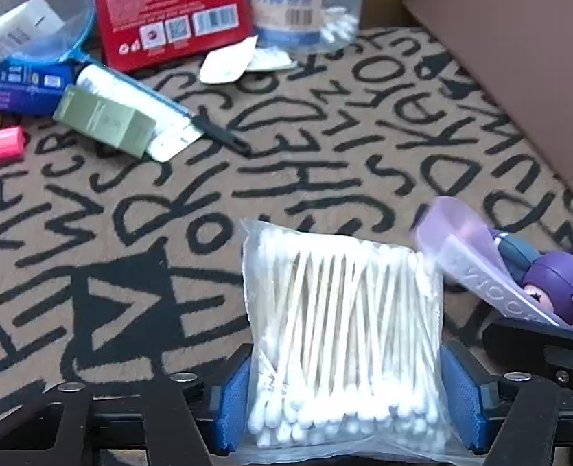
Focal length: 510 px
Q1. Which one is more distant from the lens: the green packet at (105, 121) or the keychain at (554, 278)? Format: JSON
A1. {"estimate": "green packet"}

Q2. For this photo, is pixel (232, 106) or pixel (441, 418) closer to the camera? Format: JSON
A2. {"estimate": "pixel (441, 418)"}

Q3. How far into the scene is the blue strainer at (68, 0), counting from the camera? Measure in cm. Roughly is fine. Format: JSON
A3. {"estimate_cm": 33}

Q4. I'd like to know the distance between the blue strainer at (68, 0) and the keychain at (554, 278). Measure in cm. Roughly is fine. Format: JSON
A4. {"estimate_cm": 36}

